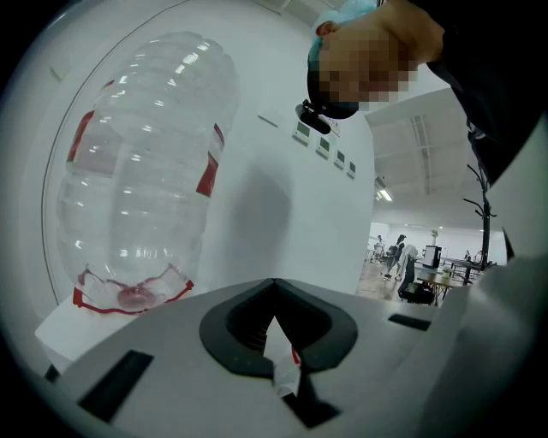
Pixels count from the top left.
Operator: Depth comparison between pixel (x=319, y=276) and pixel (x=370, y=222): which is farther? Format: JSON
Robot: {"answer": "pixel (x=370, y=222)"}
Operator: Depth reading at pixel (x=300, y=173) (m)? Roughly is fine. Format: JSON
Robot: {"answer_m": 0.48}
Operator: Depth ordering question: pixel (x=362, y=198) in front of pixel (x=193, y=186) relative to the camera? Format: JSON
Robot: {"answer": false}
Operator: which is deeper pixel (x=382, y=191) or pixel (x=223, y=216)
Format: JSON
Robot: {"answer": "pixel (x=382, y=191)"}
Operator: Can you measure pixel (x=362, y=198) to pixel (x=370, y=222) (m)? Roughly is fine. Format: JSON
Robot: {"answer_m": 0.23}
